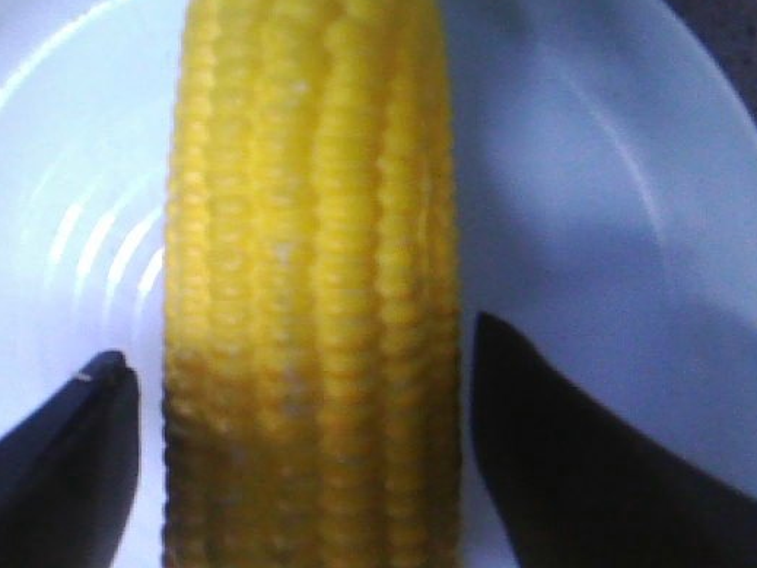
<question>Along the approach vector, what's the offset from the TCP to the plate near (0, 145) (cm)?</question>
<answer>Looks like 4.6 cm.</answer>
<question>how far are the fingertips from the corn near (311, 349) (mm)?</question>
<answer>The fingertips are 26 mm from the corn near (311, 349).</answer>
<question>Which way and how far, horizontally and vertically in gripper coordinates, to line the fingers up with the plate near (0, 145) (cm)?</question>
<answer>The alignment correction needed for the plate near (0, 145) in the end effector's frame is 6.5 cm to the left and 2.9 cm up.</answer>
